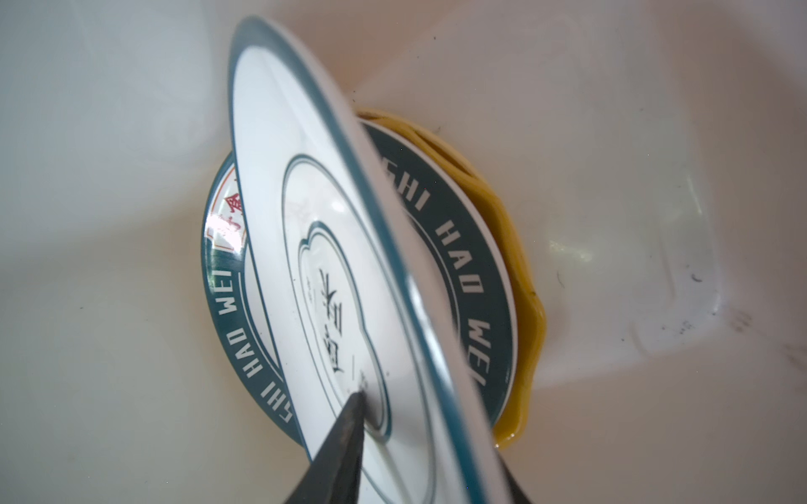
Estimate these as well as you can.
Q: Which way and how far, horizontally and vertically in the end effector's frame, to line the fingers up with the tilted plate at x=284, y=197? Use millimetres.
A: 49 millimetres left; 54 millimetres up
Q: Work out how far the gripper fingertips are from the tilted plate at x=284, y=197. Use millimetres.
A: ~86 millimetres
